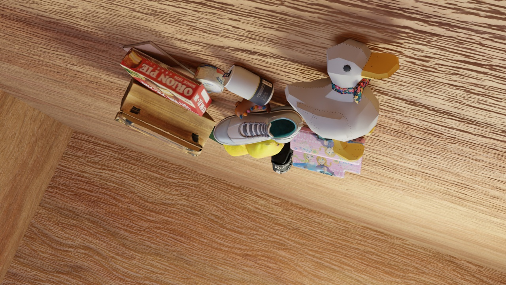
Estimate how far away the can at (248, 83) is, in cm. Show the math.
Endpoints: (224, 73), (271, 98)
Real size ~ 13.0 cm
Size in the image = sqrt((271 - 224)**2 + (98 - 73)**2) = 53 px
Focal length ~ 360 px
Depth = focal length * real size / size in the image = 360 * 13.0 / 53 = 88.3 cm
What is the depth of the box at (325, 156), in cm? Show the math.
Endpoints: (290, 146), (361, 159)
Real size ~ 22.8 cm
Size in the image = sqrt((361 - 290)**2 + (159 - 146)**2) = 72 px
Depth = focal length * real size / size in the image = 360 * 22.8 / 72 = 114.0 cm
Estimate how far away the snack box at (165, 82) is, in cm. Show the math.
Endpoints: (123, 58), (210, 103)
Real size ~ 26.7 cm
Size in the image = sqrt((210 - 123)**2 + (103 - 58)**2) = 98 px
Depth = focal length * real size / size in the image = 360 * 26.7 / 98 = 98.1 cm
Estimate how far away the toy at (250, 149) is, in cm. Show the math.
Endpoints: (225, 150), (284, 144)
Real size ~ 19.2 cm
Size in the image = sqrt((284 - 225)**2 + (150 - 144)**2) = 59 px
Depth = focal length * real size / size in the image = 360 * 19.2 / 59 = 117.2 cm
